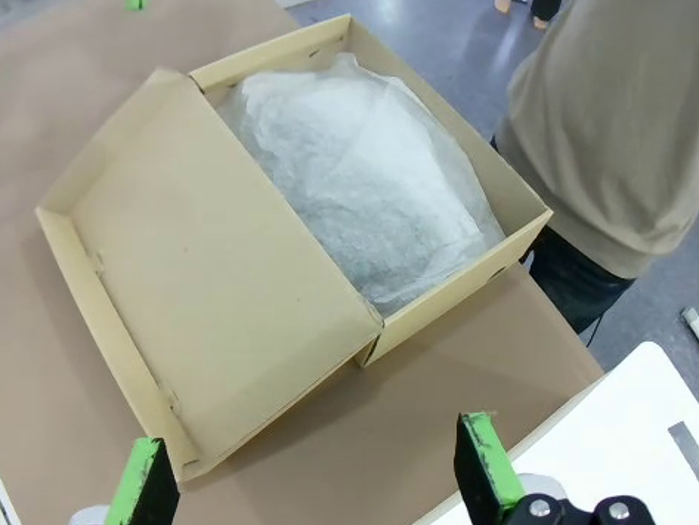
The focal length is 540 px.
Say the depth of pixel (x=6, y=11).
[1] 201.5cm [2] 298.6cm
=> 1
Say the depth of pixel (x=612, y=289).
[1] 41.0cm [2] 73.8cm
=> 2
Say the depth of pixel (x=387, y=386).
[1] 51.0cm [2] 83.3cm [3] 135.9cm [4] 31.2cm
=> 1
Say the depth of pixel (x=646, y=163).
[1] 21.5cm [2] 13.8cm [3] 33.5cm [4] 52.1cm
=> 4
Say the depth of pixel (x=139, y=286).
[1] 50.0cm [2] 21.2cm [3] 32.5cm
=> 1
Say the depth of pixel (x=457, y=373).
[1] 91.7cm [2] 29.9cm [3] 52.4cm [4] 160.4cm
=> 3
